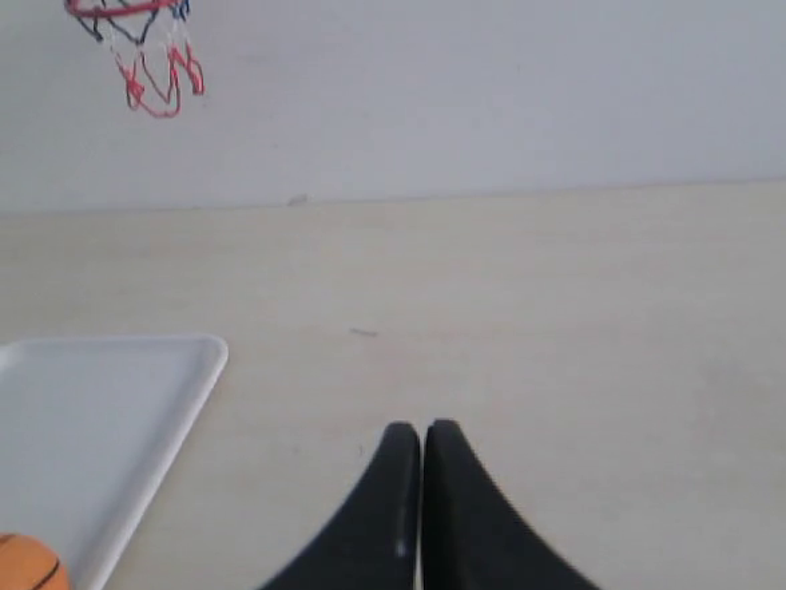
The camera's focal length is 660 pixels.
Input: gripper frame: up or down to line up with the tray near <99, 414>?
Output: down
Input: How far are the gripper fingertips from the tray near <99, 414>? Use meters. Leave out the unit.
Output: 0.389
